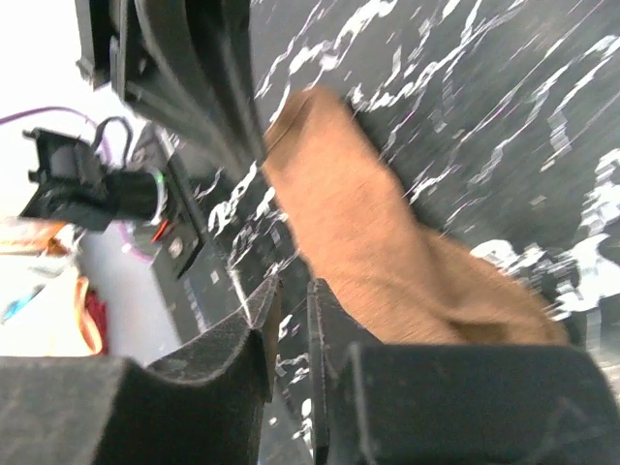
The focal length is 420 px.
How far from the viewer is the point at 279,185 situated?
1.040 ft

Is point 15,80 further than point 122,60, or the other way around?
point 15,80

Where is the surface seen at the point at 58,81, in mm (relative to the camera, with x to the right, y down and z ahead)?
(-377, -226, 630)

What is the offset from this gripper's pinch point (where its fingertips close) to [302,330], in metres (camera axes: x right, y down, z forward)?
(0.001, 0.059, 0.185)

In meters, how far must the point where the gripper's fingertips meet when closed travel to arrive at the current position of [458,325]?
0.109

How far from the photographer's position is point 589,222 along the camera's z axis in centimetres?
19.7

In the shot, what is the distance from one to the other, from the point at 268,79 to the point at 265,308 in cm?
30.0

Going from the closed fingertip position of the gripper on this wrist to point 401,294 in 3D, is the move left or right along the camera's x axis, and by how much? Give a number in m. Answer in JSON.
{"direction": "right", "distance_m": 0.057}

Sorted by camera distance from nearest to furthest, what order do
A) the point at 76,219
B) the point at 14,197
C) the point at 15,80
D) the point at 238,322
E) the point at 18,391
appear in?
the point at 18,391
the point at 238,322
the point at 14,197
the point at 76,219
the point at 15,80

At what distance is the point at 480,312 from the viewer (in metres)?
0.206

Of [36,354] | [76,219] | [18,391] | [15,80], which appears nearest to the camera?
[18,391]

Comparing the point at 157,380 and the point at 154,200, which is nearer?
the point at 157,380

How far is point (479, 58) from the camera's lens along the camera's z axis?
23.5cm

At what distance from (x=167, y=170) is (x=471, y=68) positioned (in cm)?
36.3

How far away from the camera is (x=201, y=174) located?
44.4 cm

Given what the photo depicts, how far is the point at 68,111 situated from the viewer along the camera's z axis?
674 millimetres

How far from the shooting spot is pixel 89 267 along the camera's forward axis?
68.7 centimetres

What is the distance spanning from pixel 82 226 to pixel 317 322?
1.326ft

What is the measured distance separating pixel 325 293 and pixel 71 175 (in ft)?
1.192

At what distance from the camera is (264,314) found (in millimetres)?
106

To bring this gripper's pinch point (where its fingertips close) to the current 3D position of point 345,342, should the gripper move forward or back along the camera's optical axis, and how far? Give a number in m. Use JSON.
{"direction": "back", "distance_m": 0.062}

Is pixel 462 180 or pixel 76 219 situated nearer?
pixel 462 180

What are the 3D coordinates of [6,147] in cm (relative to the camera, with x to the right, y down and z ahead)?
(-26.9, -7.5, 37.0)

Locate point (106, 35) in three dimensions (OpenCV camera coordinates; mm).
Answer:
(-100, -97, 207)

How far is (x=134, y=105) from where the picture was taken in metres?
0.240

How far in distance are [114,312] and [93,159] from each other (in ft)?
0.897

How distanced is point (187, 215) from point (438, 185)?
29.7cm
